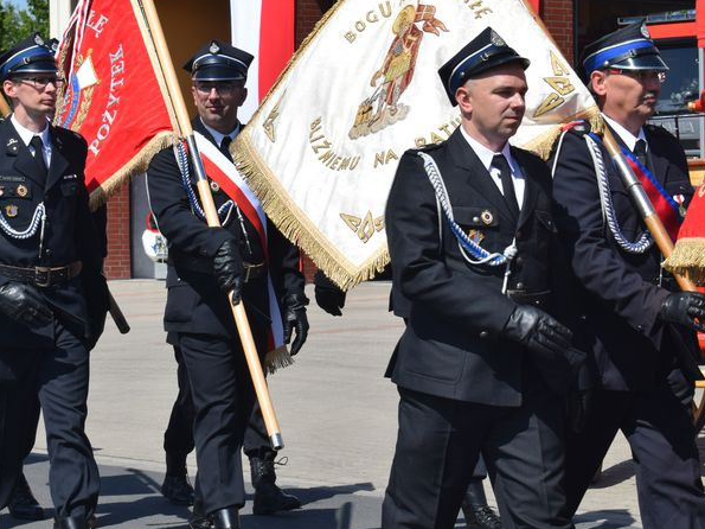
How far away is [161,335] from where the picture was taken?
58.4 feet

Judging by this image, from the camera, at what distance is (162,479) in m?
9.25

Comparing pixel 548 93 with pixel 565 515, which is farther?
pixel 548 93

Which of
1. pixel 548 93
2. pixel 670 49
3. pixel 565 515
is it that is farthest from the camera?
pixel 670 49

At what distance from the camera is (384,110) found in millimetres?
7043

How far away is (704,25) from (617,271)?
939cm

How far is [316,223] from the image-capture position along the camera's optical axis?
23.0 feet

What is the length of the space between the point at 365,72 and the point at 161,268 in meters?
19.0

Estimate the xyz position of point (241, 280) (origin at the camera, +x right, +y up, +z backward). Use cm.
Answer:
(-44, -6, -686)

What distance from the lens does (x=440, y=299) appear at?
515cm

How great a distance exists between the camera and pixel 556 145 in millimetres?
5847

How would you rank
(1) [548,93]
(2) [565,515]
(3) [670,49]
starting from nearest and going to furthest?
1. (2) [565,515]
2. (1) [548,93]
3. (3) [670,49]

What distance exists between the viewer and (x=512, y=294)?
527 centimetres

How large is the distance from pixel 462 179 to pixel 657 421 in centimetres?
110

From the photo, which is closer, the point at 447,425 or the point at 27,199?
the point at 447,425

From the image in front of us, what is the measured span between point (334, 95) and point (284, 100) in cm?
23

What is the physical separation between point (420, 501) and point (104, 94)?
3550 mm

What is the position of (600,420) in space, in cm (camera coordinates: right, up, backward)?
(81, -51, -580)

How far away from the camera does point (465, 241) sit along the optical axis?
5243 mm

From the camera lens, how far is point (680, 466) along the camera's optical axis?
5.66 metres

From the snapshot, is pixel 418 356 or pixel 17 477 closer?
pixel 418 356

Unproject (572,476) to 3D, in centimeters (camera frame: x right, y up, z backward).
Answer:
(73, -70, -585)

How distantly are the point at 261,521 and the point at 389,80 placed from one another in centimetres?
227
